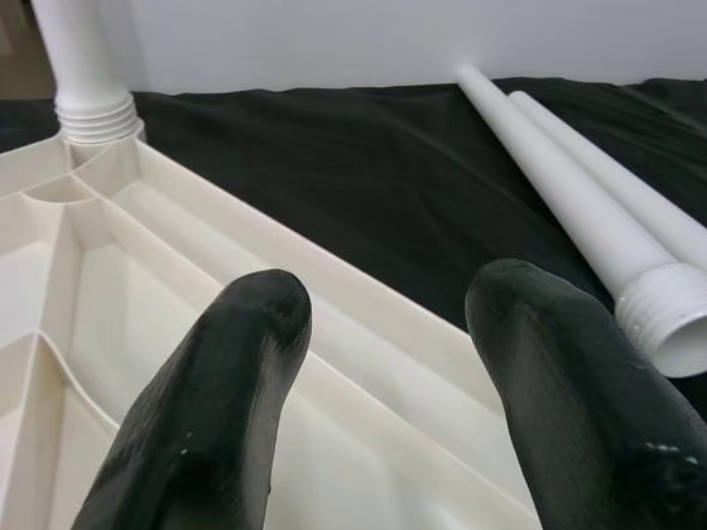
What's the z-distance of the spot at x=17, y=201 from the camera (cm)? Answer: 27.3 centimeters from the camera.
How far off is the spot at x=17, y=201 from the spot at x=246, y=300 (cm)? Answer: Around 25.9 centimeters.
quick q: the spot at x=207, y=328 under 9 centimeters from the cam? Write 1 for yes and 0 for no. Answer: 1
What distance is the spot at x=278, y=87 from the camera at (cm)? Answer: Looks like 56.9 centimeters.
Depth of the spot at x=231, y=299 from the viewer (cm)? Answer: Its depth is about 8.1 centimeters.
